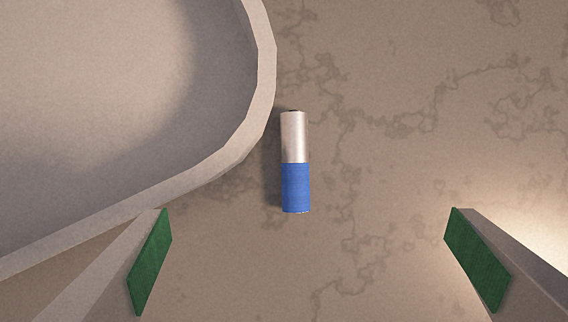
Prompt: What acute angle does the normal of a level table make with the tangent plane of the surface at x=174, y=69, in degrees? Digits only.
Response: 90

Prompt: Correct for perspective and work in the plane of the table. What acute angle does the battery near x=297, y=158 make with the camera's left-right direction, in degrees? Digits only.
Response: 88

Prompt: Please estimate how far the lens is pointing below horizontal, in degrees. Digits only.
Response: 86

